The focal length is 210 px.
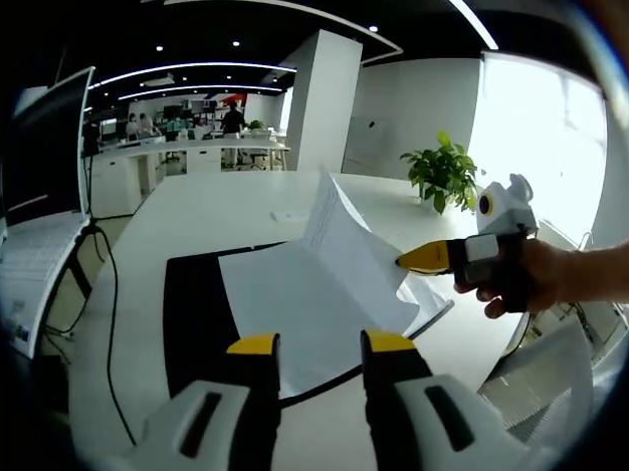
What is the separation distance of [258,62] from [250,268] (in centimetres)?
559.5

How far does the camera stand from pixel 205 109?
3827 mm

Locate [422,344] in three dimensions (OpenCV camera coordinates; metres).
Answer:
(0.164, 0.167, 0.262)

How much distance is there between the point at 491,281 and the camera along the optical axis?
0.156 meters

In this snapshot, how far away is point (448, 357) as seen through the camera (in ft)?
0.779

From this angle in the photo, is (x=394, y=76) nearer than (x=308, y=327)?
No

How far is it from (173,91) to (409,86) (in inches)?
256.35

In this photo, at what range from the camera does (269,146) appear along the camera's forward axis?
2.330 m

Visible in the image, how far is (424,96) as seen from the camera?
2.237 m

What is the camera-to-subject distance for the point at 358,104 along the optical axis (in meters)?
3.381

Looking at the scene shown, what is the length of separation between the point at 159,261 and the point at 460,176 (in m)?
1.039

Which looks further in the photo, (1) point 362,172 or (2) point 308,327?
(1) point 362,172

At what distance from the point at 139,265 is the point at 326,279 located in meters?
0.378

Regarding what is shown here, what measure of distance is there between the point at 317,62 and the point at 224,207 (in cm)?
275.0

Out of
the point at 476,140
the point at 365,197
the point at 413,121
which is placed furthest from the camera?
the point at 413,121

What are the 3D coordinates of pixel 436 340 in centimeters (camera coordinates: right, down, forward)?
(19.4, 16.9, 26.7)

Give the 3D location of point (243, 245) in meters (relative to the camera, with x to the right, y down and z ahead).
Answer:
(-0.153, 0.022, 0.442)

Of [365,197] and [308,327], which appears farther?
[365,197]

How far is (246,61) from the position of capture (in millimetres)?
3634

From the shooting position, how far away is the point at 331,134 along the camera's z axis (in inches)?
112.67

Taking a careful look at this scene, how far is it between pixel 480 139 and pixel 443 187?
6.373ft

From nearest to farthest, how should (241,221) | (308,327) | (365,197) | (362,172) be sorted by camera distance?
(308,327), (241,221), (365,197), (362,172)

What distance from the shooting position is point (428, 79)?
208.9 cm
